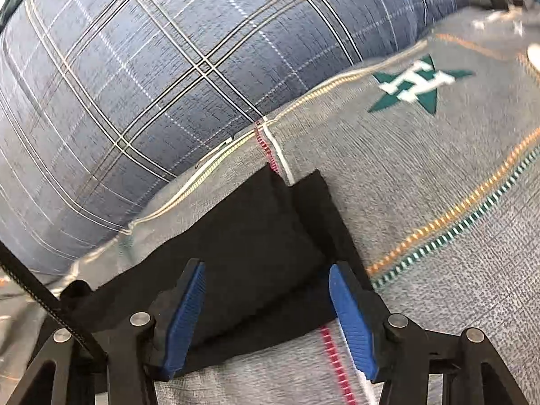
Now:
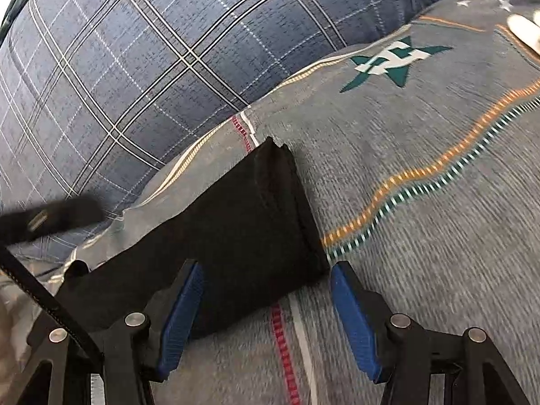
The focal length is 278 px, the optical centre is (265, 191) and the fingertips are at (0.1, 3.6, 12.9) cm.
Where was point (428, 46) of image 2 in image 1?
[451, 68]
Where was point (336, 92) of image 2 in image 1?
[363, 111]
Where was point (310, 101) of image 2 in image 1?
[337, 120]
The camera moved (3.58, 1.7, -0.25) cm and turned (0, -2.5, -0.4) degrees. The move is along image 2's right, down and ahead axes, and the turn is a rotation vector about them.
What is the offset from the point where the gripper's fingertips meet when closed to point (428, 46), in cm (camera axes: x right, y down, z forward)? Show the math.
In image 1: (451, 68)
Lens distortion: too large to triangulate
Estimated depth ≈ 17.9 cm
Right of the camera ≈ 13.7 cm
Down from the camera ≈ -12.2 cm
Offset = (right, down, depth) − fingertips = (13.7, -12.2, 17.9) − (0.1, 3.6, 12.9) = (13.6, -15.8, 5.0) cm
Between the fingers? no
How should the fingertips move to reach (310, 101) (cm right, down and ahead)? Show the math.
In image 1: (337, 120)
Lens distortion: small
With the camera's turn undone = (337, 120) rotated by (0, 2.5, 0.4) degrees = (351, 120)
Disparity in x = 351 − 310 = 41 px
Pixels from centre = 351 − 265 = 86 px
Depth = (focal length × move right − pixels from centre × move ahead) / disparity = (278 × 3.58 − 86 × (-0.25)) / 41 = (995.24 − (-21.5)) / 41 = 1016.74 / 41 = 24.8 cm
Right of the camera ≈ 4.3 cm
Down from the camera ≈ -8.5 cm
Offset = (right, down, depth) − fingertips = (4.3, -8.5, 24.8) − (0.1, 3.6, 12.9) = (4.2, -12.1, 11.9) cm
Between the fingers? no
